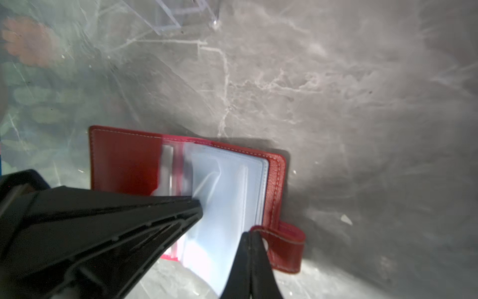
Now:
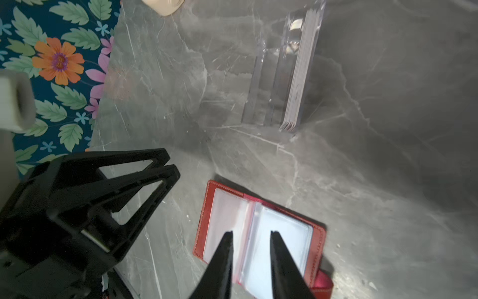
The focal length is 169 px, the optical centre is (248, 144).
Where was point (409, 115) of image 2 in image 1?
out of view
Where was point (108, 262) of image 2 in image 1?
moved
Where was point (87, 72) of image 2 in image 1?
out of view
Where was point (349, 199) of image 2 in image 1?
[304, 94]
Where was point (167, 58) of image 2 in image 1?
out of view
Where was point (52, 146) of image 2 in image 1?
out of view
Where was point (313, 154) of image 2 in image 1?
[248, 37]
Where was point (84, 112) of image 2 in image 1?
out of view
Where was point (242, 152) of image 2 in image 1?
[156, 71]
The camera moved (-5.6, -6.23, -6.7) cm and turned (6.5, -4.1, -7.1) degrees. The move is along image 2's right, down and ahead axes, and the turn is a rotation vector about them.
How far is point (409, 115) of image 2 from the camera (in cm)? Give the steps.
In image 1: out of view, so can't triangulate
Depth ≈ 15.0 cm
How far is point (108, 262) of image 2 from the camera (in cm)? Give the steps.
In image 1: it moved, so can't triangulate
Depth ≈ 13.1 cm
